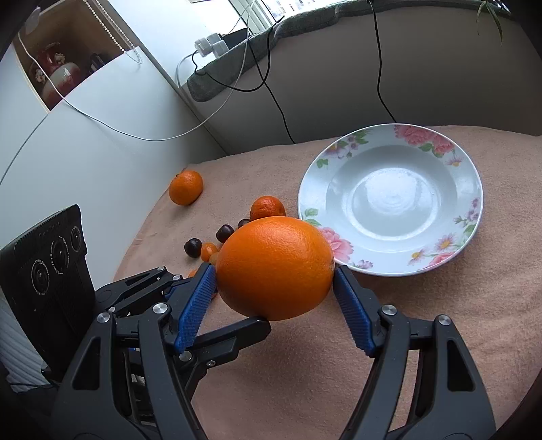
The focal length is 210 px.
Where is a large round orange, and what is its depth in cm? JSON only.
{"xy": [275, 265], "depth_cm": 9.8}
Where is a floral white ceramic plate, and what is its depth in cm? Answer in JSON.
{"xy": [394, 196], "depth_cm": 18.0}
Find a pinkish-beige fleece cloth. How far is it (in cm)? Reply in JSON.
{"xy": [296, 385], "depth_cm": 12.0}
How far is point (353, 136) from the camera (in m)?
0.221
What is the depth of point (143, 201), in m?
0.440
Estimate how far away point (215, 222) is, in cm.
30.6
